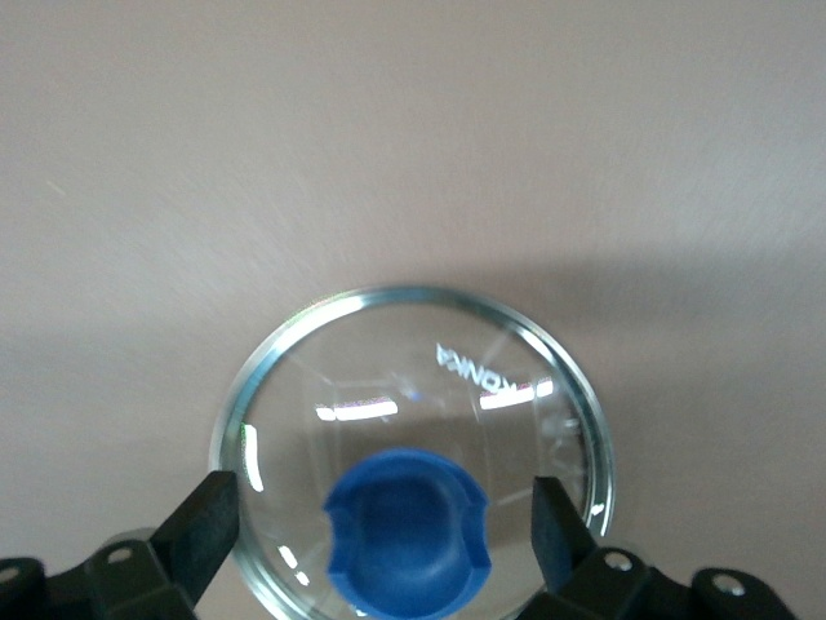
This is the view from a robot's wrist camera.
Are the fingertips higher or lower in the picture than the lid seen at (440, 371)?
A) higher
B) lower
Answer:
B
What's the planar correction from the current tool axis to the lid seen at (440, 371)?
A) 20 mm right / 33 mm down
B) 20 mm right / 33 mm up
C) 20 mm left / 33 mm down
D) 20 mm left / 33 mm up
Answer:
B
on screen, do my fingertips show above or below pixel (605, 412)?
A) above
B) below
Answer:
B
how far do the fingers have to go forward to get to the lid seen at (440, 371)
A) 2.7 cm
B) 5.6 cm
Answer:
B
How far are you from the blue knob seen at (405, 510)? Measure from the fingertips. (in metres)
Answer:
0.007 m
